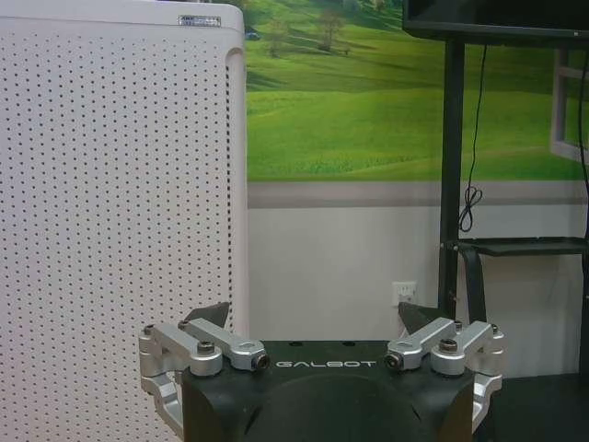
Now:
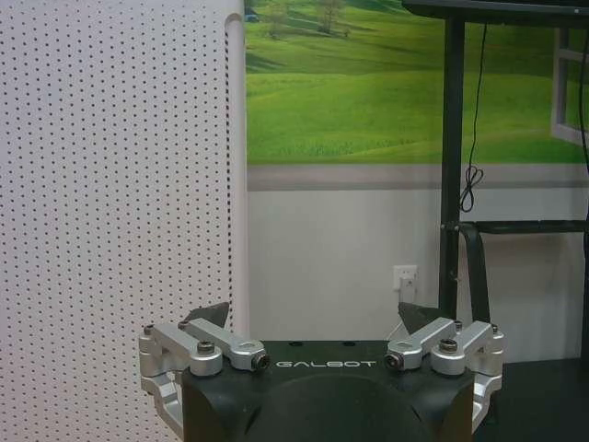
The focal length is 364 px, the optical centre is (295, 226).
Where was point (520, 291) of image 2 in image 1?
[519, 307]
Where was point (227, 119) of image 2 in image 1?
[228, 151]
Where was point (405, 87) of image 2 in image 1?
[405, 105]
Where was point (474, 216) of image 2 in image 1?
[473, 234]
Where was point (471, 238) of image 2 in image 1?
[470, 259]
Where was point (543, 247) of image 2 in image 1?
[542, 263]
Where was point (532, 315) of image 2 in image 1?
[530, 331]
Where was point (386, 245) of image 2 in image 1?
[386, 261]
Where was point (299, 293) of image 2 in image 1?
[299, 309]
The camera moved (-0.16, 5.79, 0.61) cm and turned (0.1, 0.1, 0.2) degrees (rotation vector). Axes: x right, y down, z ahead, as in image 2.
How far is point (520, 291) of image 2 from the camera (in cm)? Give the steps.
Match in image 1: (519, 307)
Lens distortion: small
With the camera's turn undone = (519, 307) rotated by (-0.1, -0.1, -0.2) degrees = (518, 307)
Disparity in y = 307 − 291 = 16 px
Pixels from centre = 307 − 226 = 81 px
Depth = (focal length × move down − pixels from centre × move ahead) / disparity = (364 × 5.79 − 81 × 0.61) / 16 = (2107.56 − 49.41) / 16 = 2058.15 / 16 = 128.6 cm
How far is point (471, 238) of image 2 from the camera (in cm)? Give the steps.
Match in image 1: (470, 259)
Lens distortion: small
With the camera's turn undone = (470, 259) rotated by (-0.1, -0.1, -0.2) degrees = (469, 259)
Disparity in y = 259 − 238 = 21 px
Pixels from centre = 259 − 226 = 33 px
Depth = (focal length × move down − pixels from centre × move ahead) / disparity = (364 × 5.79 − 33 × 0.61) / 21 = (2107.56 − 20.13) / 21 = 2087.43 / 21 = 99.4 cm
